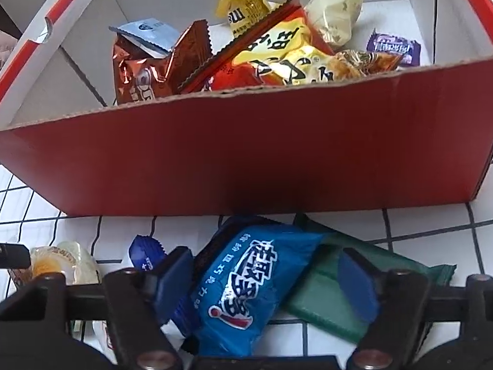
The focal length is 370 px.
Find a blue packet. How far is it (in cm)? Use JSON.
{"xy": [255, 270], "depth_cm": 15.6}
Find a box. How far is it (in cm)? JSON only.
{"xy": [414, 136], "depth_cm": 13.3}
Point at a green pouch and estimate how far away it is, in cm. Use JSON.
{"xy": [318, 301], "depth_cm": 16.9}
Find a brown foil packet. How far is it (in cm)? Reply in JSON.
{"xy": [143, 76], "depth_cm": 21.6}
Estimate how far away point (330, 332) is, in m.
0.165
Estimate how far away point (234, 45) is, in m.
0.215
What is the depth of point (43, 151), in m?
0.170
